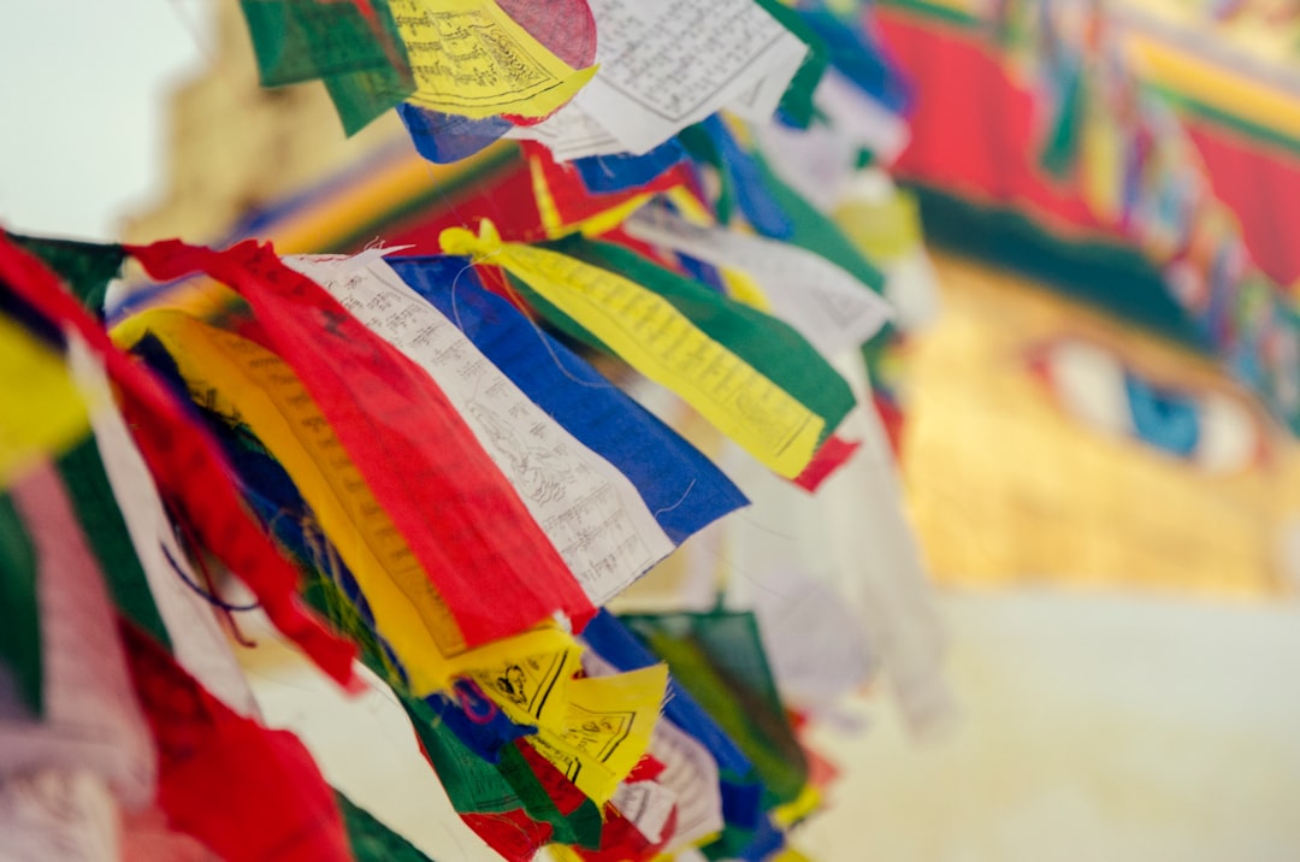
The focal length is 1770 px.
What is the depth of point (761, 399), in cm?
93.9
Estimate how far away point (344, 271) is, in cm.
83.2
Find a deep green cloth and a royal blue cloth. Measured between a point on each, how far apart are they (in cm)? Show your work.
Deep green cloth: pixel (720, 328), depth: about 95.6 cm
Royal blue cloth: pixel (579, 400), depth: about 88.7 cm
Difference in the image plane: about 8.4 cm
Depth difference = 95.6 - 88.7 = 6.9 cm
Distance = sqrt(difference in the image plane^2 + depth difference^2) = sqrt(8.4^2 + 6.9^2) = 10.9 cm
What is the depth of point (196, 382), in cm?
88.2
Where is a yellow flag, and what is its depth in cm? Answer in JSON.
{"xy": [336, 501], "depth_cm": 85.5}
